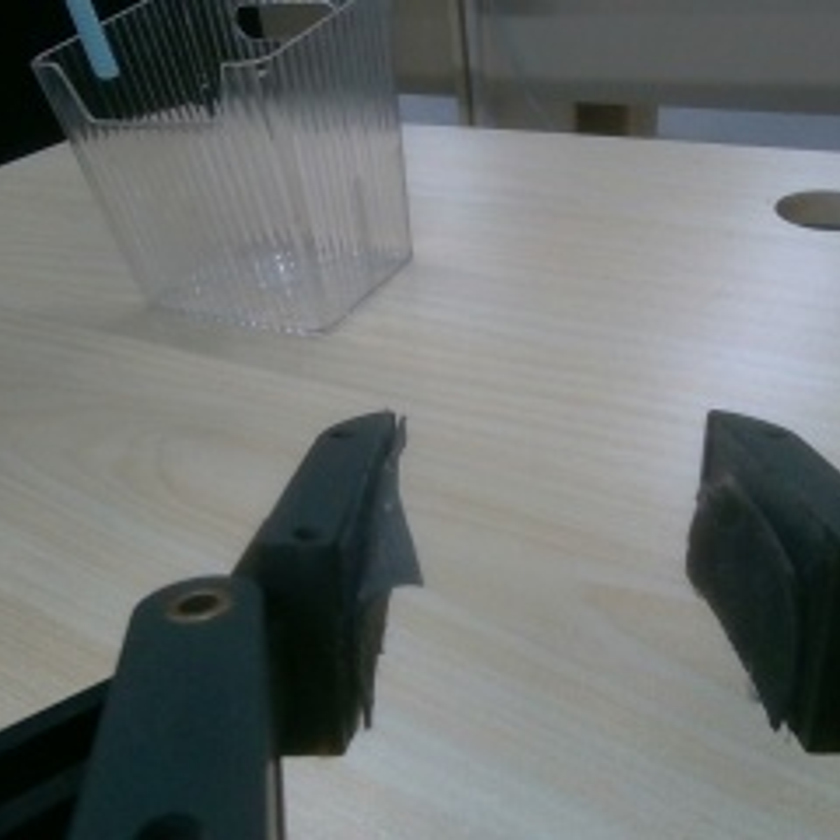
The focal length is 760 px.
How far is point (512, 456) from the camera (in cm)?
23.8
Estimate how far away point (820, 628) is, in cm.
7.2
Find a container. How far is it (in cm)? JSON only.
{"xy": [250, 166], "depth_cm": 26.5}
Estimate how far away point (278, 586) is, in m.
0.071
